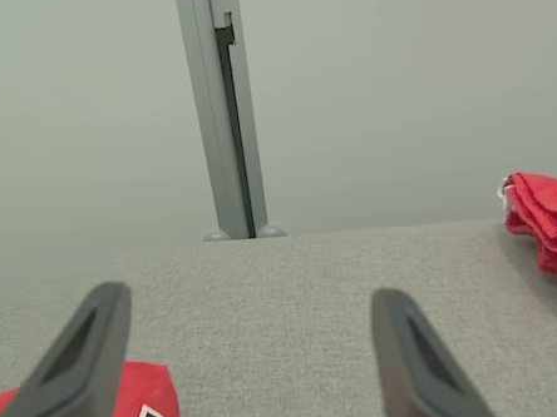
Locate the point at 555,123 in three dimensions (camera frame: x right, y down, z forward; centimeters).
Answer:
(31.4, -9.6, 71.8)

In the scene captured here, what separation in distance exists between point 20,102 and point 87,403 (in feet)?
2.481

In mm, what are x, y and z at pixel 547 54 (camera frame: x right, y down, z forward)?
(291, -167, 692)

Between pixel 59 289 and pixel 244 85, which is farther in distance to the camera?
pixel 244 85

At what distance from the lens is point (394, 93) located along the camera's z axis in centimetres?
72.3

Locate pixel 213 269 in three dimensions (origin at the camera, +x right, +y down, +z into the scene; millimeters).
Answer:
(-46, 43, 436)

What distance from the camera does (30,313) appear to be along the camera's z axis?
0.404 m

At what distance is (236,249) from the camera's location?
1.549 feet

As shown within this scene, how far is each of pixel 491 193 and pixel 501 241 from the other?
1.137 feet

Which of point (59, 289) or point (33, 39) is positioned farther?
point (33, 39)

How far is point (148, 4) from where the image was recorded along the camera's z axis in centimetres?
70.7

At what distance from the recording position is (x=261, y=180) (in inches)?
30.73

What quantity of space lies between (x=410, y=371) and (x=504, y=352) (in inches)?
9.55

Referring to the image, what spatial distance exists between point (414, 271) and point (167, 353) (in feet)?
0.550

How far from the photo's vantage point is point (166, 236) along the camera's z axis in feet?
2.655

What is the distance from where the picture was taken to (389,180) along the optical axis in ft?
2.507

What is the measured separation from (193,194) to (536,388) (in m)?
0.566

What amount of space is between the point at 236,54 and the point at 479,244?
0.405 m

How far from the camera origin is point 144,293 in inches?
16.09

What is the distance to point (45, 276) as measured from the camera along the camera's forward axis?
465mm
